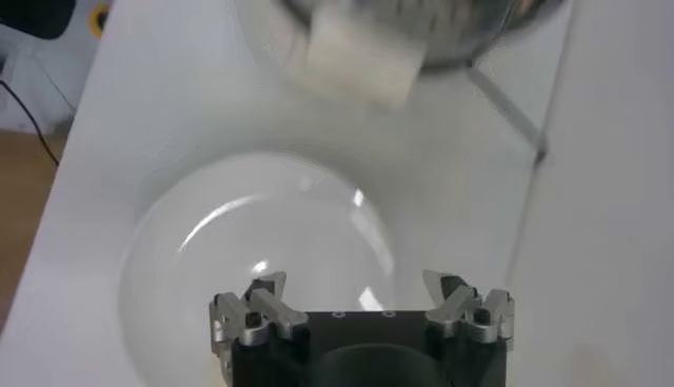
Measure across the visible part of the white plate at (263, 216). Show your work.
True span ≈ 30.0 cm
Opposite edges: (120, 316), (371, 204)
Span in pixels = sqrt((371 - 120)^2 + (316 - 204)^2) = 275 px
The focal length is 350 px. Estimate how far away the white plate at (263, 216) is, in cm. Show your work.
Distance = focal length * true span / span in pixels = 350 * 30.0 / 275 = 38.2 cm
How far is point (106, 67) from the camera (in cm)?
35.9
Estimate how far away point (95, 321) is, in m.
0.359
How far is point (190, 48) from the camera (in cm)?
38.1
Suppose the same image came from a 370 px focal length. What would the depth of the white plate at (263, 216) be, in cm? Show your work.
Distance = focal length * true span / span in pixels = 370 * 30.0 / 275 = 40.4 cm
